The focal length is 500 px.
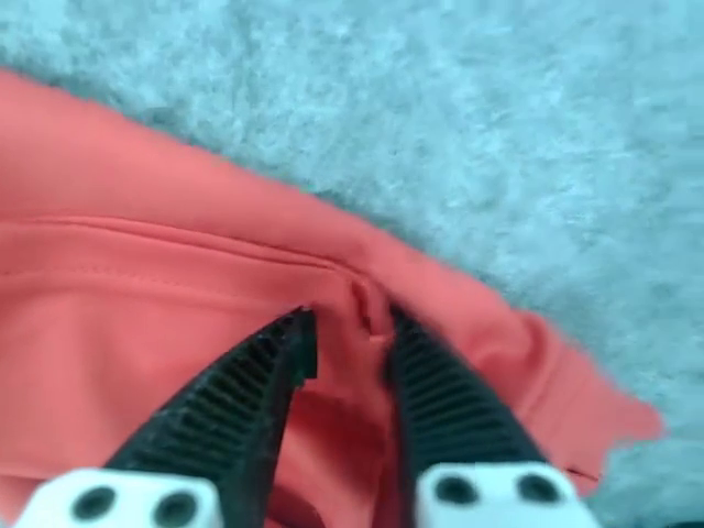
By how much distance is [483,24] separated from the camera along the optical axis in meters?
0.10

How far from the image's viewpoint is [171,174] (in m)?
0.11

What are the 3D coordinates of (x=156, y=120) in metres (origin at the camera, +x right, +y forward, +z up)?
(-0.042, 0.112, 0.031)

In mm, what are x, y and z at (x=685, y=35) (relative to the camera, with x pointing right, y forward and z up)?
(65, 95, 42)

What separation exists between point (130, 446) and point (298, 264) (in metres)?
0.05

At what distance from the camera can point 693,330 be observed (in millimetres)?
130

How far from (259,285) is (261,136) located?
3.7 centimetres

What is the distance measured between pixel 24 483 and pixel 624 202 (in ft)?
0.61

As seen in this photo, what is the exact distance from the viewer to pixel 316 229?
0.12m

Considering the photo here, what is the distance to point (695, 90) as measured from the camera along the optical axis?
0.329 feet

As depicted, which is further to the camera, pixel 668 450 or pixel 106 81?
pixel 668 450

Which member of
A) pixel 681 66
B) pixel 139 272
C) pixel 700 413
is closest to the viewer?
pixel 681 66

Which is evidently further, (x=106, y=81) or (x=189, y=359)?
(x=189, y=359)

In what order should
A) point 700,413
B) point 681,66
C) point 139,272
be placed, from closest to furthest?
point 681,66 → point 139,272 → point 700,413

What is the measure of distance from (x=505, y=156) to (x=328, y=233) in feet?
0.14

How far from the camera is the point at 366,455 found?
0.470 ft

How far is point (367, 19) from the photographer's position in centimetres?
9.9

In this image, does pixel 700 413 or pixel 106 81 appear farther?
pixel 700 413

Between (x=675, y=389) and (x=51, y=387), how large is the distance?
0.17 meters

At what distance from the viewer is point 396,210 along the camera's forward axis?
119mm

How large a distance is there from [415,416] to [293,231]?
1.96 inches

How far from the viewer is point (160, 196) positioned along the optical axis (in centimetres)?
11.4

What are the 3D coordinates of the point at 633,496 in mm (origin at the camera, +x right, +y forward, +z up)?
(95, 166, -79)
